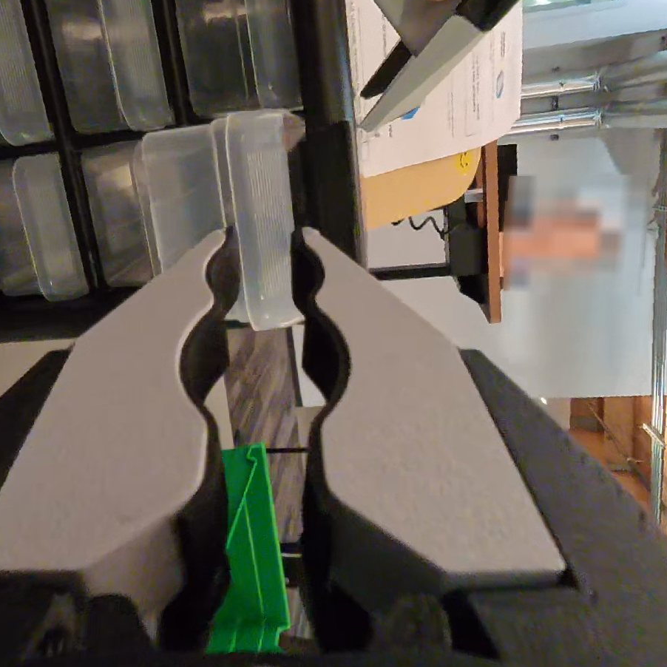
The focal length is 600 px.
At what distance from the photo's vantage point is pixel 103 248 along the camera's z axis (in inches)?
8.65

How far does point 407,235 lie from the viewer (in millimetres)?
4249

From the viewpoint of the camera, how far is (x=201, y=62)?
0.192m

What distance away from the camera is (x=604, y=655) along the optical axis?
0.205 ft

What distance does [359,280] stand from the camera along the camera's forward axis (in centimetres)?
11.3

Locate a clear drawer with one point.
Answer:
[261, 219]
